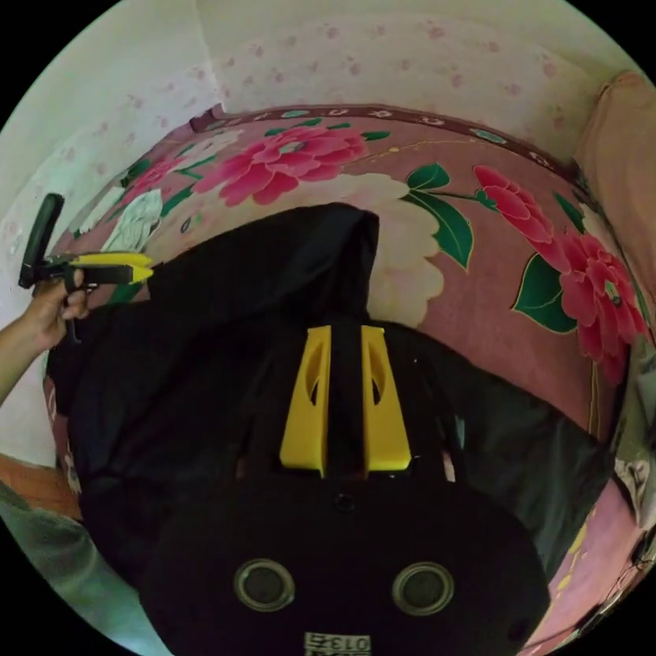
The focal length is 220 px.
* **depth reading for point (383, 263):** 32.5 centimeters
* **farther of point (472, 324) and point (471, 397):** point (472, 324)
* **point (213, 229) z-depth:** 43.2 centimeters
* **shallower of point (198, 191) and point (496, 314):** point (496, 314)
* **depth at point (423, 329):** 27.1 centimeters
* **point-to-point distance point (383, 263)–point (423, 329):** 12.0 centimeters
